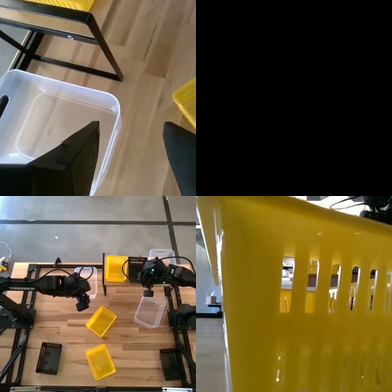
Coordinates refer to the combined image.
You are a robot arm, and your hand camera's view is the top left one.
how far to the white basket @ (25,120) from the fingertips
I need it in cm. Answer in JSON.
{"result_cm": 29.7}
